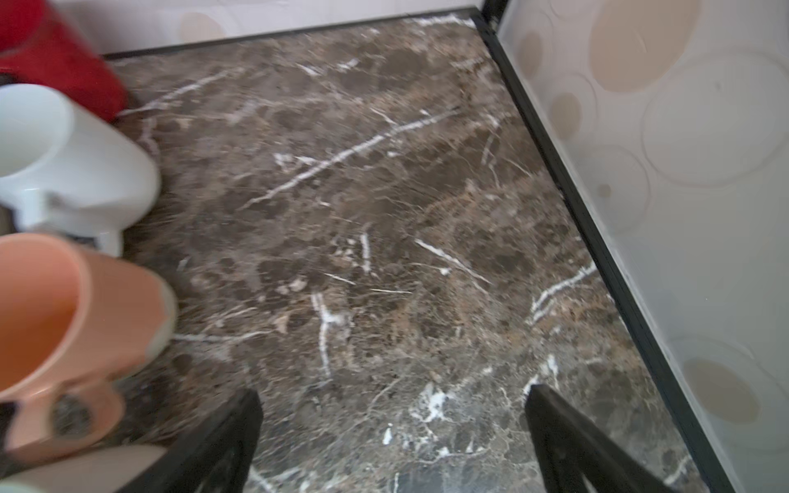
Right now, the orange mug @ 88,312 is 7.3 inches from the gripper tips.
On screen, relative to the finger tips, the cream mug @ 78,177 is higher.
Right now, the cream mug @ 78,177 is 11.0 inches from the gripper tips.
